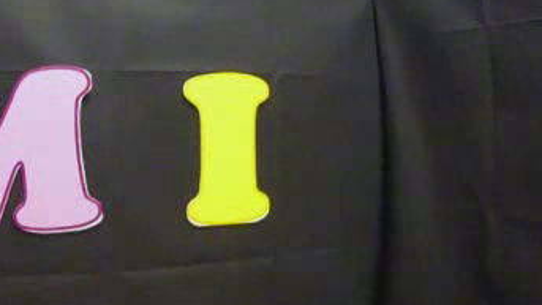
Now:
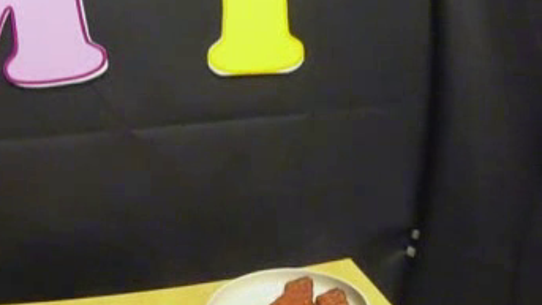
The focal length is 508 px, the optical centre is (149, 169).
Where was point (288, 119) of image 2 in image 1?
[255, 261]
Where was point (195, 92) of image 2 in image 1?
[175, 240]
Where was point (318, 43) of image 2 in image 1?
[282, 196]
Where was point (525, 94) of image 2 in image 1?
[463, 225]
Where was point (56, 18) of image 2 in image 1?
[59, 174]
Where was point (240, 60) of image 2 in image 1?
[215, 213]
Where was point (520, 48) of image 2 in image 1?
[459, 186]
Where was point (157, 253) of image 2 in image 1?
out of view
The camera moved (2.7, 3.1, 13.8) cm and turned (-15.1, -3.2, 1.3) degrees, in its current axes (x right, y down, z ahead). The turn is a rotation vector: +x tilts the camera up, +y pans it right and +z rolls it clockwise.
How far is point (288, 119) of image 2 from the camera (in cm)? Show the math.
Same point in image 1: (255, 261)
Lens distortion: too large to triangulate
Depth ~ 78.8 cm
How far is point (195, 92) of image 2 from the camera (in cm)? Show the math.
Same point in image 1: (175, 240)
Lens distortion: too large to triangulate
Depth ~ 75.0 cm
